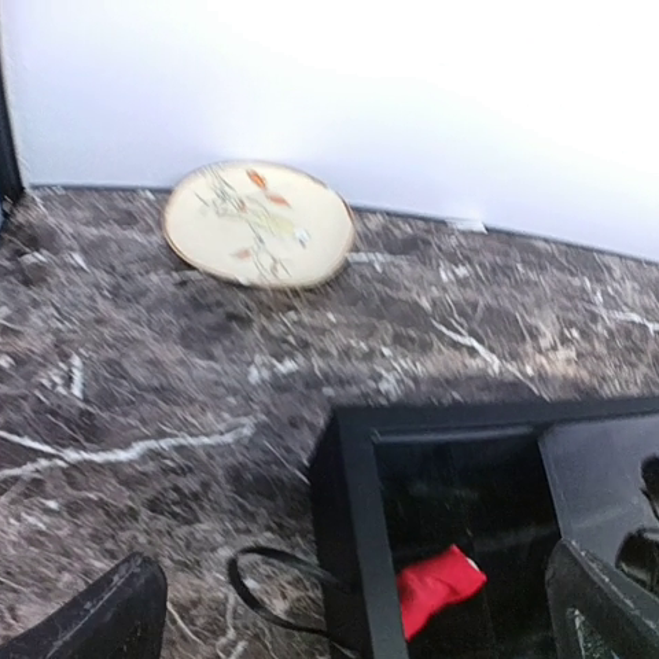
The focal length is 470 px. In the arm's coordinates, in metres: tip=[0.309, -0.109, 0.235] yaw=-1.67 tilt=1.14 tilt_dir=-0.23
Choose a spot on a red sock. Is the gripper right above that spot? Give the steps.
Red sock: pixel (438, 582)
Where the gripper would land: (265, 636)
Offset right in the picture ≈ 0.099 m
Offset up in the picture ≈ 0.032 m
Picture right, in the arm's axes = (cos(yaw), sin(yaw)) = (cos(-1.67), sin(-1.67)) = (-0.099, -0.995)
Picture up, in the arm's axes = (-sin(yaw), cos(yaw)) = (0.995, -0.099)
Move = offset right × picture right + offset up × picture up = 0.099 × (-0.099, -0.995) + 0.032 × (0.995, -0.099) = (0.022, -0.102) m
New position = tip + move = (0.309, -0.109) + (0.022, -0.102) = (0.331, -0.211) m
Distance to move = √(0.022² + (-0.102)²) = 0.104 m
Lined up (within 0.02 m)? 0.104 ≥ 0.02, so no
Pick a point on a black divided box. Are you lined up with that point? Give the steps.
Black divided box: pixel (497, 481)
Where the gripper would land: (265, 636)
Offset right in the picture ≈ 0.154 m
Offset up in the picture ≈ 0.105 m
Picture right, in the arm's axes = (cos(yaw), sin(yaw)) = (cos(-1.67), sin(-1.67)) = (-0.099, -0.995)
Picture up, in the arm's axes = (-sin(yaw), cos(yaw)) = (0.995, -0.099)
Move = offset right × picture right + offset up × picture up = 0.154 × (-0.099, -0.995) + 0.105 × (0.995, -0.099) = (0.089, -0.164) m
New position = tip + move = (0.309, -0.109) + (0.089, -0.164) = (0.398, -0.273) m
Distance to move = √(0.089² + (-0.164)²) = 0.187 m
Lined up (within 0.02 m)? 0.187 ≥ 0.02, so no
